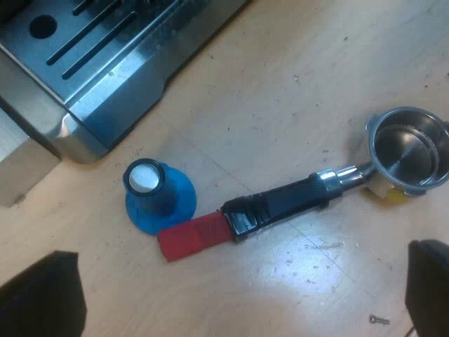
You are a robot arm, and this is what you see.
Let's figure out how wide the blue tamper is.
[A] 1.6 centimeters
[B] 2.8 centimeters
[C] 4.8 centimeters
-> C
how far is it the blue tamper at pixel (158,193) to the metal holder at pixel (408,149)
[A] 35.0 centimeters
[B] 17.7 centimeters
-> B
Please compare the metal holder and the blue tamper and say which is nearer to the camera.
[A] the blue tamper
[B] the metal holder
-> A
